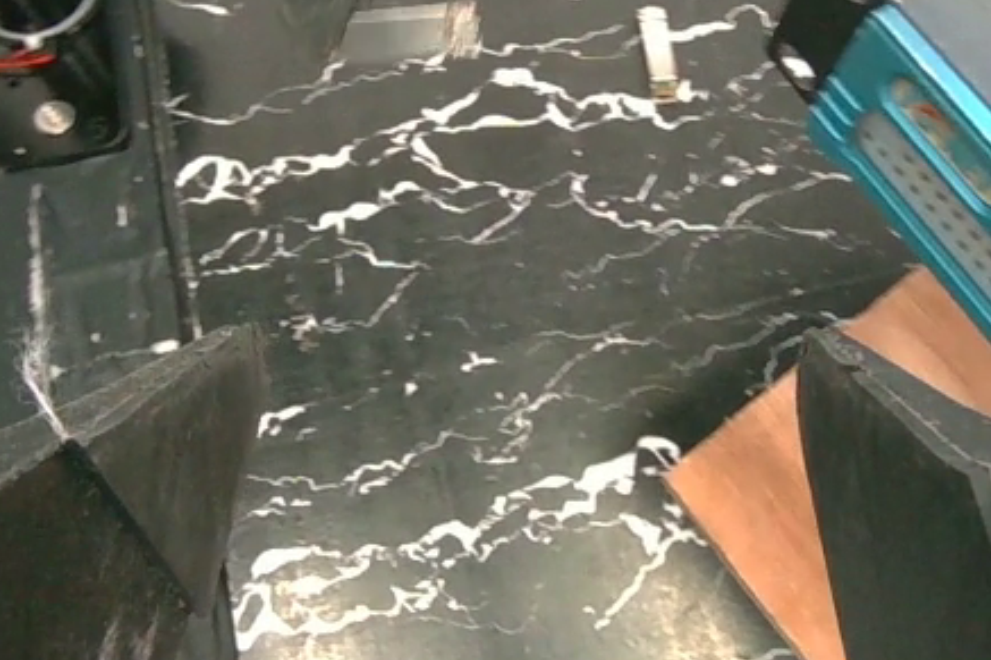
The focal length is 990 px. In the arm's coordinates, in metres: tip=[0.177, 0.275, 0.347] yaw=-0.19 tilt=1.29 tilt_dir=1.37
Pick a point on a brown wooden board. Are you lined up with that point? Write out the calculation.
Brown wooden board: pixel (738, 481)
Spot straight below the gripper: (530, 560)
Offset right in the picture ~ 0.096 m
Offset up in the picture ~ 0.033 m
Picture right, in the arm's axes = (cos(yaw), sin(yaw)) = (cos(-0.19), sin(-0.19)) = (0.982, -0.189)
Picture up, in the arm's axes = (-sin(yaw), cos(yaw)) = (0.189, 0.982)
Move = offset right * picture right + offset up * picture up = 0.096 * (0.982, -0.189) + 0.033 * (0.189, 0.982) = (0.101, 0.014) m
New position = tip + move = (0.177, 0.275) + (0.101, 0.014) = (0.278, 0.289) m
Distance to move = sqrt(0.101**2 + 0.014**2) = 0.102 m
Lined up (within 0.02 m)? 0.102 >= 0.02, so no
